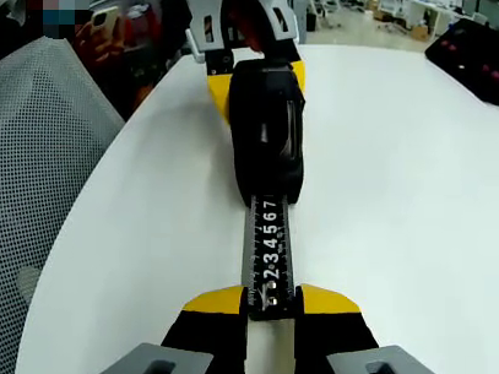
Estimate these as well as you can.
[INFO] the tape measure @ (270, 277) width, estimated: 2.3 centimetres
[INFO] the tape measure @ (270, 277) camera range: 11.8 centimetres
